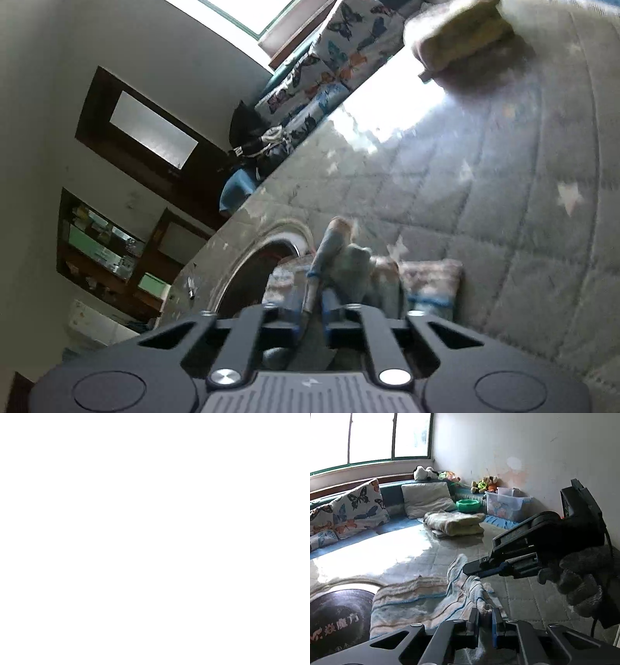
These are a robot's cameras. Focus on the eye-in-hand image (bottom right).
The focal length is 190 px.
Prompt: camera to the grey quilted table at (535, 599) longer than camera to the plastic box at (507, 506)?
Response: nope

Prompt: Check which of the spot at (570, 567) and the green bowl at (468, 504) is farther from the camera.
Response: green bowl at (468, 504)

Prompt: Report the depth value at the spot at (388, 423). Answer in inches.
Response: 96.8

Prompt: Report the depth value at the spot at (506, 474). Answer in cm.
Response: 212.2

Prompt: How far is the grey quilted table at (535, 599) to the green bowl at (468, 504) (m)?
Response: 1.827

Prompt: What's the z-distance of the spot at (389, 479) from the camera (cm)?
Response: 234.5

